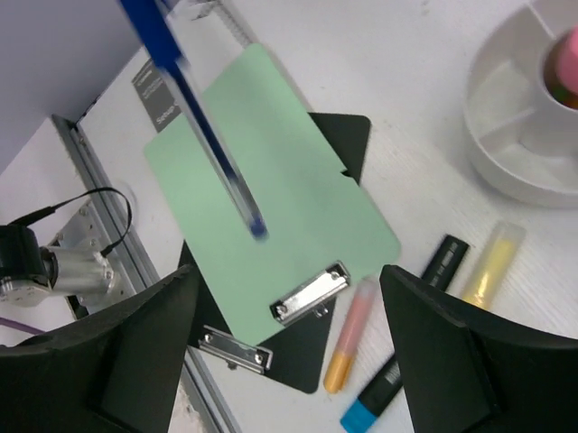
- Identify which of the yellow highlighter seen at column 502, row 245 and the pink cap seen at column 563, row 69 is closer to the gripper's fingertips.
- the pink cap
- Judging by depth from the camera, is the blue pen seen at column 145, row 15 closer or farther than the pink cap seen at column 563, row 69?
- closer
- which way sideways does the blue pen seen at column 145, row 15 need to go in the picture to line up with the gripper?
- right
